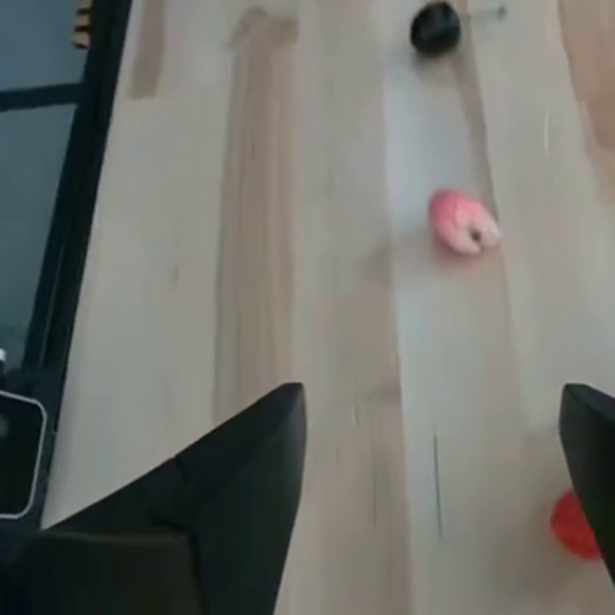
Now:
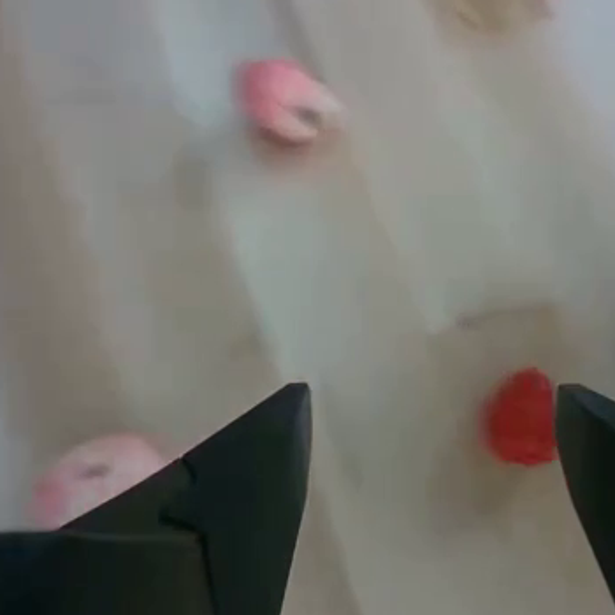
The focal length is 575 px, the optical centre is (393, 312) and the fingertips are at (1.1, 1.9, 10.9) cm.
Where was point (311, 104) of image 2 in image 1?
[479, 229]
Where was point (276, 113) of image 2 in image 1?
[452, 231]
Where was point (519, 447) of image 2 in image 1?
[577, 539]
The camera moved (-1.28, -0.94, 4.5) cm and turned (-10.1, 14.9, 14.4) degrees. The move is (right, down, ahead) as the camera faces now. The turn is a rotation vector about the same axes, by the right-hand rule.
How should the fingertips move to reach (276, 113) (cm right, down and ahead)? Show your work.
Same point in image 1: (452, 231)
Lens distortion: small
With the camera's turn undone = (452, 231) rotated by (10.1, -14.9, -14.4) degrees = (265, 129)
Shift in y = 129 - 113 = 16 px
Pixels from centre = 129 - 312 = -183 px
Depth = (focal length * move down - pixels from centre * move ahead) / shift = (575 * (-0.94) - (-183) * 4.5) / 16 = (-540.5 - (-823.5)) / 16 = 283 / 16 = 17.7 cm
Right of the camera = (x - centre x) * depth / focal length = (276 - 393) * 17.7 / 575 = -3.6 cm
Down from the camera = (y - centre y) * depth / focal length = (113 - 312) * 17.7 / 575 = -6.1 cm
Offset = (right, down, depth) - fingertips = (-3.6, -6.1, 17.7) - (1.1, 1.9, 10.9) = (-4.7, -8.0, 6.8) cm
Would closing now pinch that exact spot? no
